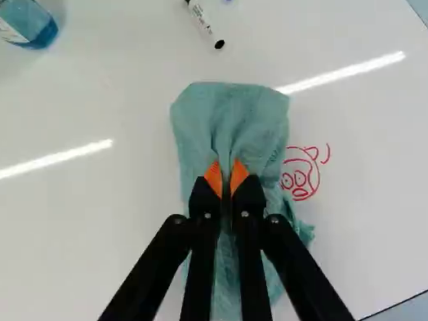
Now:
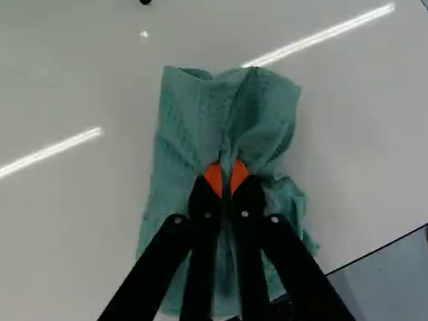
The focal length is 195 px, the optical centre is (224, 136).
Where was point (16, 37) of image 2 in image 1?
[101, 62]
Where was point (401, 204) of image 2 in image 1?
out of view
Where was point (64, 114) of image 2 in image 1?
[137, 134]
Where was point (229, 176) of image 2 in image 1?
moved
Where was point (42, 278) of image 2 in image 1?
[94, 288]
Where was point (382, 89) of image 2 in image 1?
[425, 143]
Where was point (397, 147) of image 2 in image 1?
out of view
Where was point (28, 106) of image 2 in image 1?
[105, 123]
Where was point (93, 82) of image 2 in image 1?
[167, 109]
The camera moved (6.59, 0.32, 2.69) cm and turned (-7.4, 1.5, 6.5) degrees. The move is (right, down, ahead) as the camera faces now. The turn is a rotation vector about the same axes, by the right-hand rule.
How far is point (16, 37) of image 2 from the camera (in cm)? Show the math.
In image 1: (101, 62)
Lens distortion: too large to triangulate
Estimated depth: about 24.5 cm
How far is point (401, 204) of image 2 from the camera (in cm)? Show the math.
In image 1: out of view, so can't triangulate
Estimated depth: about 19.7 cm
